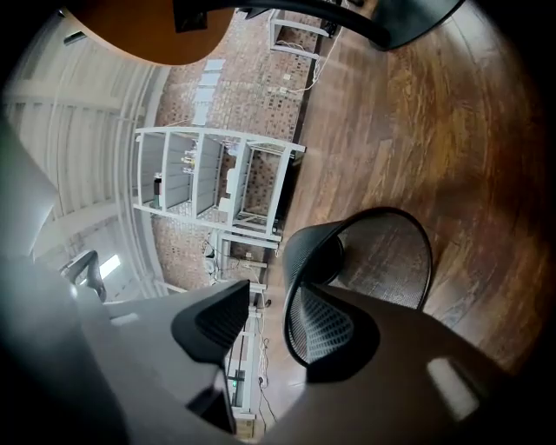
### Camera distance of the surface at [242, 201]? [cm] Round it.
178

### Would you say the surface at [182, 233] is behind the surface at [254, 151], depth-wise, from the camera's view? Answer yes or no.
yes

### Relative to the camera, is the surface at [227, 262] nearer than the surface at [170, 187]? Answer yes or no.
no

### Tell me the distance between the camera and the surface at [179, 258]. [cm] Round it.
209

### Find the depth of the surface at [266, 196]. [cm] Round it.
177

